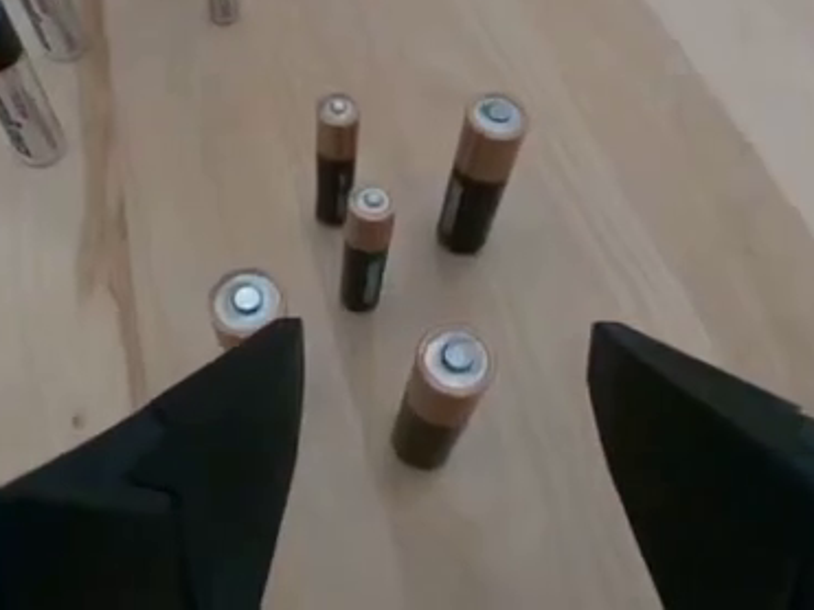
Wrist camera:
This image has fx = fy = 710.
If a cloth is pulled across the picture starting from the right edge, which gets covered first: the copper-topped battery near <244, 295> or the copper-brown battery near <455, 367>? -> the copper-brown battery
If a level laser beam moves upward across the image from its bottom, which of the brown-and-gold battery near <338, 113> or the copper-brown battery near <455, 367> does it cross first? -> the copper-brown battery
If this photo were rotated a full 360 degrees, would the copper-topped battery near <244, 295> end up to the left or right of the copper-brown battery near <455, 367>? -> left
